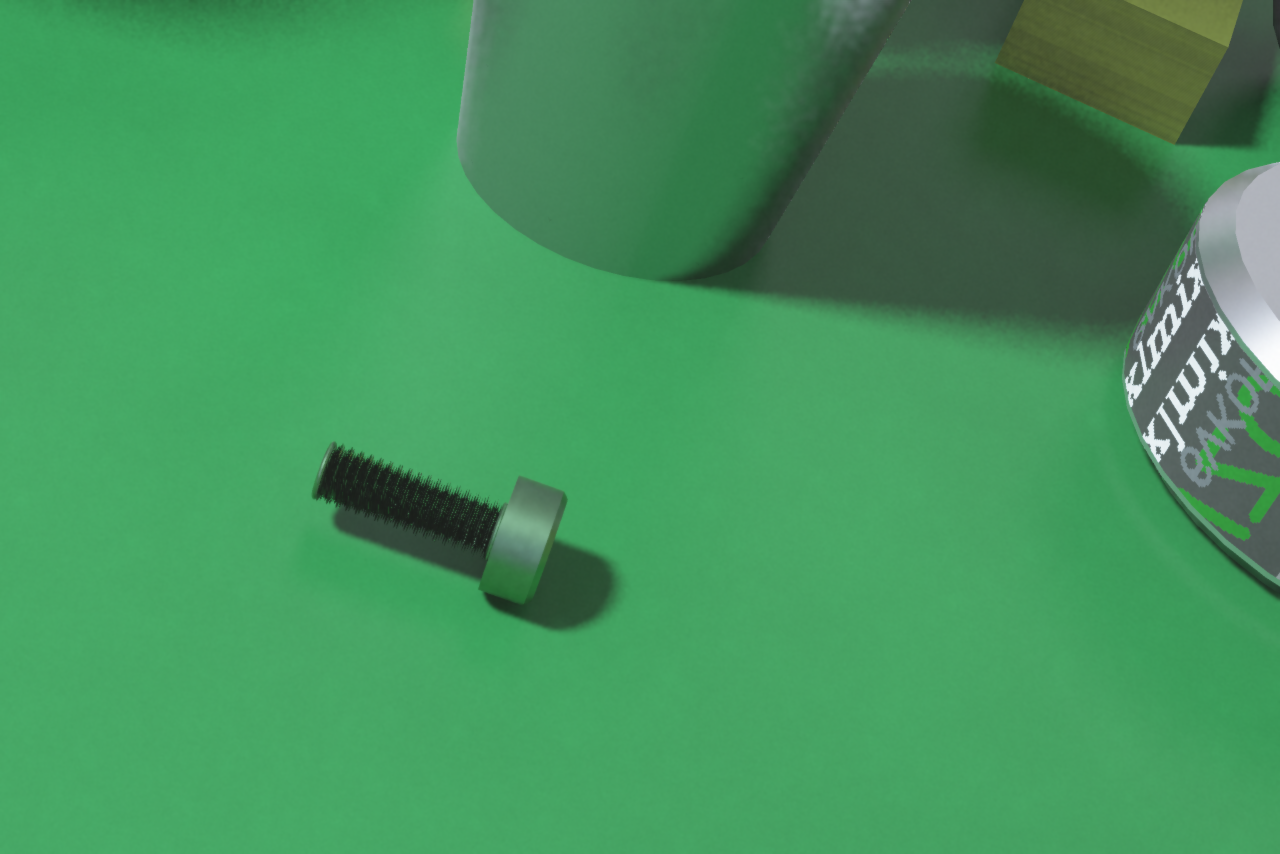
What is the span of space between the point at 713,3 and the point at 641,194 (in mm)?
36

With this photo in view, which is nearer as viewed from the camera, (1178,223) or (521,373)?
(521,373)

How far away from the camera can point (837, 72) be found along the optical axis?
0.998 ft

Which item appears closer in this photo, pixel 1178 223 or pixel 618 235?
pixel 618 235

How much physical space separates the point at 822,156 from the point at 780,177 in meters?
0.049

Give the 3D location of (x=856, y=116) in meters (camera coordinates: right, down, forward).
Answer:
(0.039, -0.055, 0.379)

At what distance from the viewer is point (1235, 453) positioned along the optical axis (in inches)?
12.08

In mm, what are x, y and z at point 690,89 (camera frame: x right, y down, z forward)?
(7, -47, 297)

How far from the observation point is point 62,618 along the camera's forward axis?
24.6 centimetres

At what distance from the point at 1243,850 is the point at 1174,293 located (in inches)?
3.54

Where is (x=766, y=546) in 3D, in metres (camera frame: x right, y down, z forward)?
(0.017, 0.016, 0.290)

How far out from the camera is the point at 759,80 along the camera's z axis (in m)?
0.297

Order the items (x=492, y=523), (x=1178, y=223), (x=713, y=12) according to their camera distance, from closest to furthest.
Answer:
(x=492, y=523)
(x=713, y=12)
(x=1178, y=223)

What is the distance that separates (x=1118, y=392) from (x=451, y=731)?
5.50 inches

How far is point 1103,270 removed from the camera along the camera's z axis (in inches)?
14.39

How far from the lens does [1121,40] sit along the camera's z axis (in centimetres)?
39.7

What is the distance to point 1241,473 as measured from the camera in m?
0.307

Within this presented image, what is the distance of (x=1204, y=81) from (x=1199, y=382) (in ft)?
0.344

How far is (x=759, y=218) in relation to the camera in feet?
1.069

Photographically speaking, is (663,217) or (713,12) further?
(663,217)

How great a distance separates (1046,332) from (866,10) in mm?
75

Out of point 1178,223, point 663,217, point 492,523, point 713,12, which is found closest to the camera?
point 492,523

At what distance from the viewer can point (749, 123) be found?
0.304 metres
